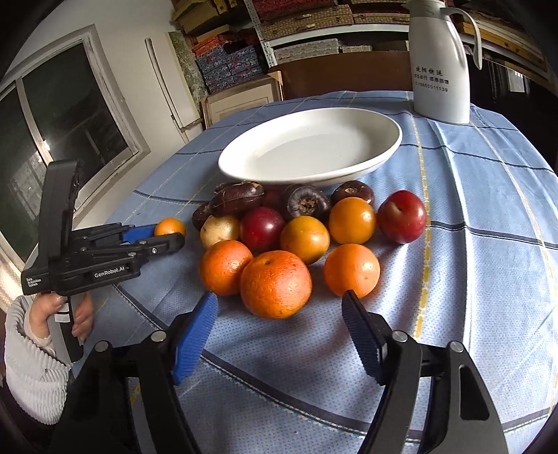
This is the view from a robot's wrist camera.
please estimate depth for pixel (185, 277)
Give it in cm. 19.5
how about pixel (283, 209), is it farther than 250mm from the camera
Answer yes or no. no
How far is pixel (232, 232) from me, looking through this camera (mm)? 183
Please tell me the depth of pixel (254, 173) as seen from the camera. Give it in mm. 283
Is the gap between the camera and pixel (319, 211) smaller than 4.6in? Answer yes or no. no
